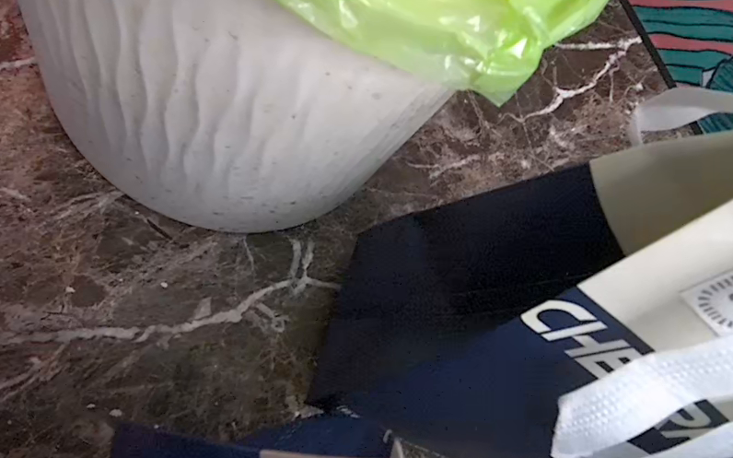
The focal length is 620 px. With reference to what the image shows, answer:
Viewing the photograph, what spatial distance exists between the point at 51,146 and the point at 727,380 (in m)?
0.341

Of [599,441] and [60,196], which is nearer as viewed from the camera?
[599,441]

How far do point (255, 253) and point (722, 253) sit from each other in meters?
0.261

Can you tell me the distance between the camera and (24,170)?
0.341 m

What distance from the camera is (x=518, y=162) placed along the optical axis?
469 mm

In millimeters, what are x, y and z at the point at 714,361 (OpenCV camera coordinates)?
(99, 35, 171)

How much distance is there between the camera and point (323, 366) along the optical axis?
1.115 ft

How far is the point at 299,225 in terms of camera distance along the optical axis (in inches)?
14.98

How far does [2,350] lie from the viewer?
1.011 feet

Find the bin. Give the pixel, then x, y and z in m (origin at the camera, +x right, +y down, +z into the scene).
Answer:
[174, 47], at (-0.063, -0.056, 0.210)

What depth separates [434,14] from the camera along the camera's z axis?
170 millimetres

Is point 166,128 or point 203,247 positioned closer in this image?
point 166,128

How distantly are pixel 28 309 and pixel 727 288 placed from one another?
31.0 centimetres

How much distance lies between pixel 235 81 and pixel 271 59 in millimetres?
20

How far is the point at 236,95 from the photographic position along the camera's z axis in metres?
0.226

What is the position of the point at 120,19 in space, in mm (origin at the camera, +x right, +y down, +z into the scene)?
(-81, -64, 211)

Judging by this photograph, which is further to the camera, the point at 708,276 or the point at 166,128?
the point at 166,128

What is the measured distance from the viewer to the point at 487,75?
193mm
